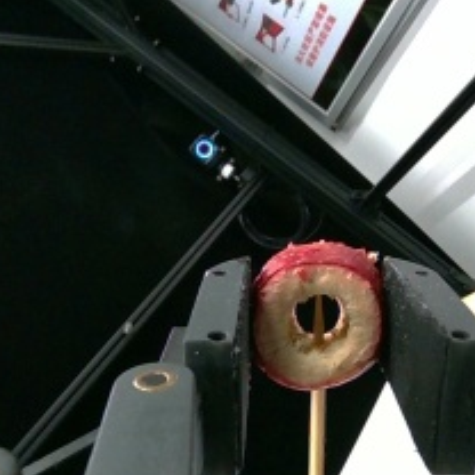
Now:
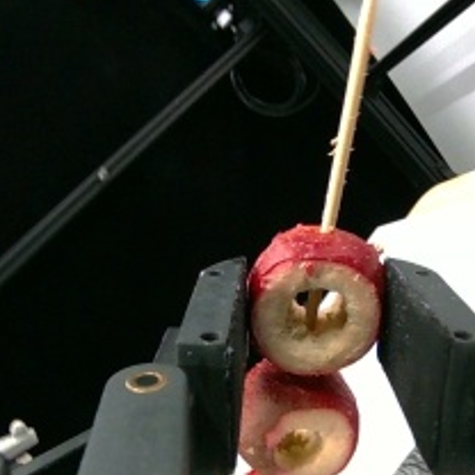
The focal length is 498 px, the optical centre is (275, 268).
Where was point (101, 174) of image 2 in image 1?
[126, 328]
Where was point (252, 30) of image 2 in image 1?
[253, 177]
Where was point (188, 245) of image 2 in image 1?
hidden
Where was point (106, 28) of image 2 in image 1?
[122, 196]
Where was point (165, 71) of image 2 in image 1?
[179, 225]
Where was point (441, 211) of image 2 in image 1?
hidden
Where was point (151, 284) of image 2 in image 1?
hidden
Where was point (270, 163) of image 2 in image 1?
hidden
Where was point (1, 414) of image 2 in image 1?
out of view
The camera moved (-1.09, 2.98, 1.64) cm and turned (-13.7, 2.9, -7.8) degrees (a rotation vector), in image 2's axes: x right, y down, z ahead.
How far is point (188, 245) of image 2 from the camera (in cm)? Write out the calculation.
In image 1: hidden, so can't triangulate
Depth by eye: about 134.7 cm
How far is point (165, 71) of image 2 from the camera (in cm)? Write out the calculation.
In image 1: (179, 225)
Lens distortion: small
Without the rotation = (179, 225) rotated by (13.7, -2.9, 7.8) degrees = (162, 84)
Disparity in y = 84 - 71 = 13 px
Pixels from centre = 84 - 268 = -184 px
Depth = (focal length * move down - pixels from centre * move ahead) / disparity = (498 * 2.98 - (-184) * 1.64) / 13 = (1484.04 - (-301.76)) / 13 = 1785.8 / 13 = 137.4 cm
